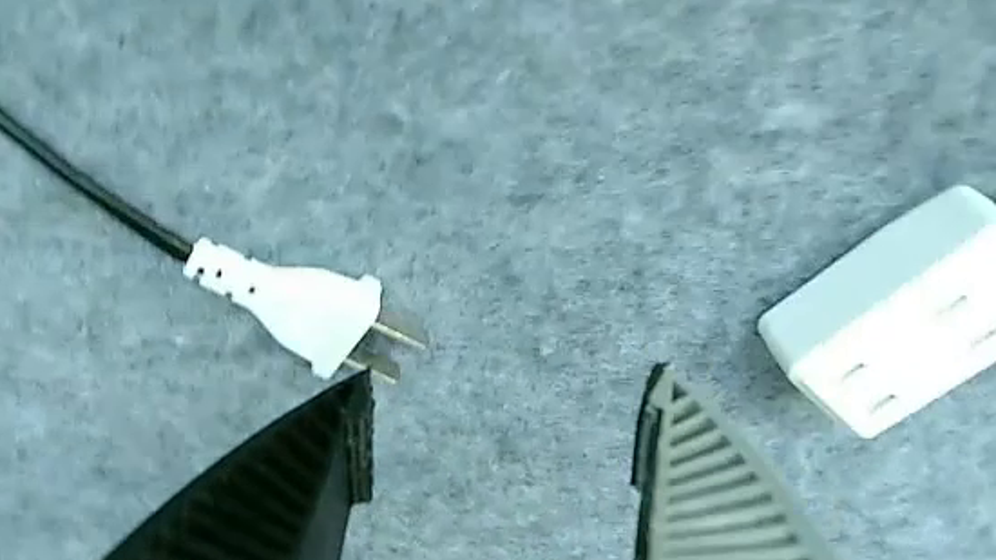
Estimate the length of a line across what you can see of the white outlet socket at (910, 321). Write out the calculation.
Real span ≈ 3.4 cm
Edges: (861, 242), (951, 388)
Span in the image = √((951 − 861)² + (388 − 242)²) = 172 px
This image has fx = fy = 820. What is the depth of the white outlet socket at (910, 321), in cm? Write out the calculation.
Distance = focal length × real span / span in the image = 820 × 3.4 / 172 = 16.2 cm
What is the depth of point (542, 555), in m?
0.230
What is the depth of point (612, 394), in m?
0.195
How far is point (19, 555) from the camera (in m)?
0.233
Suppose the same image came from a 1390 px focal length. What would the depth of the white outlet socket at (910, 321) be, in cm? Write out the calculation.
Distance = focal length × real span / span in the image = 1390 × 3.4 / 172 = 27.5 cm
